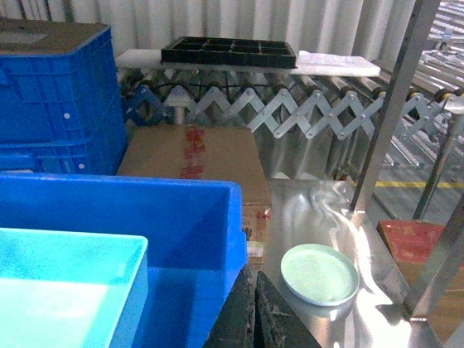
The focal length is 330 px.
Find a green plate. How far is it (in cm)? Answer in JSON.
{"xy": [318, 273], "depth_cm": 80.6}
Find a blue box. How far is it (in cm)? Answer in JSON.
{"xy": [182, 281], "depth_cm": 54.9}
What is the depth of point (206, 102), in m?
1.07
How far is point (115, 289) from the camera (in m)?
0.52
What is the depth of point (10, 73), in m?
0.57
